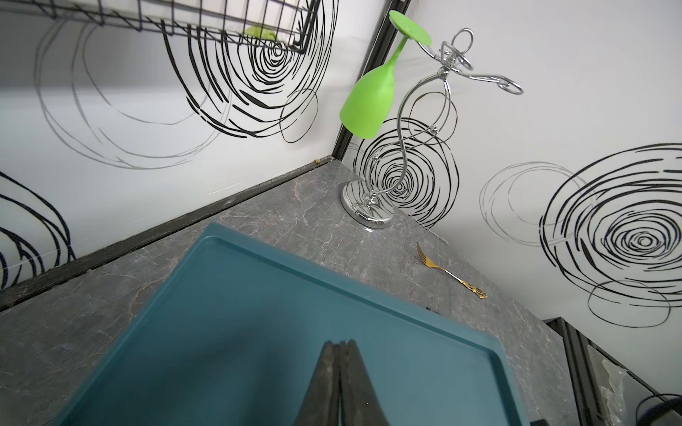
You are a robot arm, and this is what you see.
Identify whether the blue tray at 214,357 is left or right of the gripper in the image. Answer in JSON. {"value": "left"}
